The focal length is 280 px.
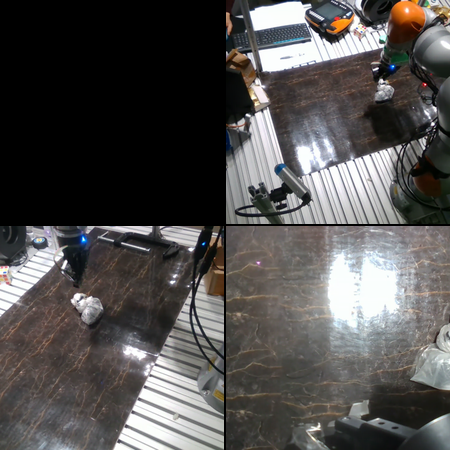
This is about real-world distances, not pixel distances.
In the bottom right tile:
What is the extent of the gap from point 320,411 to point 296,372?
69mm

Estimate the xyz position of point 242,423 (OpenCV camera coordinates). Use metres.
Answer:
(-0.141, 0.127, 0.444)

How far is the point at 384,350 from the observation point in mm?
418

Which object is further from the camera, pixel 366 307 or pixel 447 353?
pixel 366 307

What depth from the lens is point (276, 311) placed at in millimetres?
437

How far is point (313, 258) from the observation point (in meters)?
0.43

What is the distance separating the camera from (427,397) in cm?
41.0

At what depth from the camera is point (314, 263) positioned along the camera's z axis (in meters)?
0.43

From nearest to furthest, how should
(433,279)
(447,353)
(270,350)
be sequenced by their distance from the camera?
1. (447,353)
2. (433,279)
3. (270,350)

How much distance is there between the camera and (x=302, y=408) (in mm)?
434

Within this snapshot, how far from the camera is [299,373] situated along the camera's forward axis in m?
0.43

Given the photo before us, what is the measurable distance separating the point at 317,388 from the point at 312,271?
176mm

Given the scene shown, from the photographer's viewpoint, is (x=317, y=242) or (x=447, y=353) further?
(x=317, y=242)

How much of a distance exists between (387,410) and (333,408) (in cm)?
8.1

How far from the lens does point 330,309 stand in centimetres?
42.7

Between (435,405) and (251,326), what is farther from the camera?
(251,326)

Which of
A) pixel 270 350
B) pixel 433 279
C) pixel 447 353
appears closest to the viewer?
pixel 447 353

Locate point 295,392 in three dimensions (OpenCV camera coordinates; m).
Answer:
(-0.063, 0.082, 0.435)

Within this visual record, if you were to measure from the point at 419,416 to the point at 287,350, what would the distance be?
22.1 cm

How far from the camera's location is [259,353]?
17.36 inches

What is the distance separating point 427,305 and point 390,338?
0.07 meters

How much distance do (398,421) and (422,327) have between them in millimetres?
146

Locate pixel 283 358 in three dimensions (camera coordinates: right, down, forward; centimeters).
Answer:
(-8.0, 3.0, 43.6)
